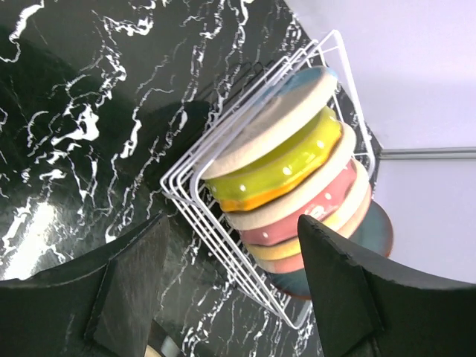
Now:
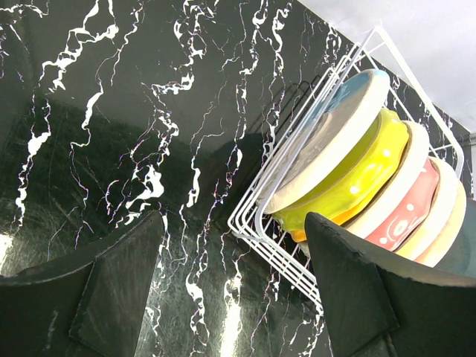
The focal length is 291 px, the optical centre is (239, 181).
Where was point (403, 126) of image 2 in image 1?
[338, 125]
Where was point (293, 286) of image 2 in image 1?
[211, 253]
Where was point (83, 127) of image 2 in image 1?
[11, 40]
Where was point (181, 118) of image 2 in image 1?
[130, 63]
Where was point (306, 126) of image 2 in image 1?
[254, 105]
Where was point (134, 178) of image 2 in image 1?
[67, 114]
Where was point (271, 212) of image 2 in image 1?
[206, 178]
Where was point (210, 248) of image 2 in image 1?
[138, 203]
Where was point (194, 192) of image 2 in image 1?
[131, 144]
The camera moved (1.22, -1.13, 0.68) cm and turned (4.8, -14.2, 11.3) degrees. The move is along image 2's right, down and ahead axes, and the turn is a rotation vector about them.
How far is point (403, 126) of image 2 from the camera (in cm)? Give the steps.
Same point in image 1: (338, 125)
Lens distortion: small
With the camera's turn undone = (338, 125) rotated by (-4.8, 14.2, -11.3) degrees = (412, 117)
Shift in x = 412 - 403 = 9 px, too small to triangulate
Depth by eye ≈ 30.1 cm
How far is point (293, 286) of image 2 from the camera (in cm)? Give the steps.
Same point in image 1: (211, 253)
Lens distortion: small
With the camera's turn undone = (211, 253) rotated by (-4.8, 14.2, -11.3) degrees = (301, 278)
Shift in x = 301 - 293 = 8 px, too small to triangulate
Depth by eye ≈ 43.6 cm
